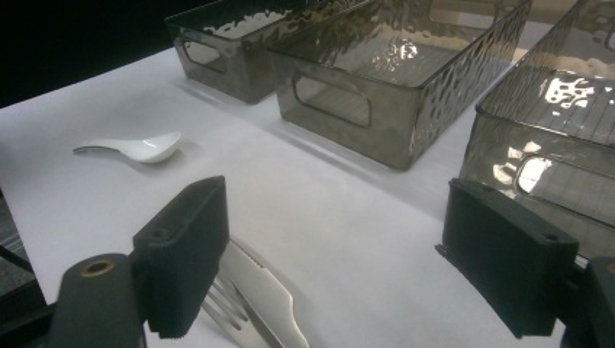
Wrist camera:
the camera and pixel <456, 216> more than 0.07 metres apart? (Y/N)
Y

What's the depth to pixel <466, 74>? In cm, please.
27

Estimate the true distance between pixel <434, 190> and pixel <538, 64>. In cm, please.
15

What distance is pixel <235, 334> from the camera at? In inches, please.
7

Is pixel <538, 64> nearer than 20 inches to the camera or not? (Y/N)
Y

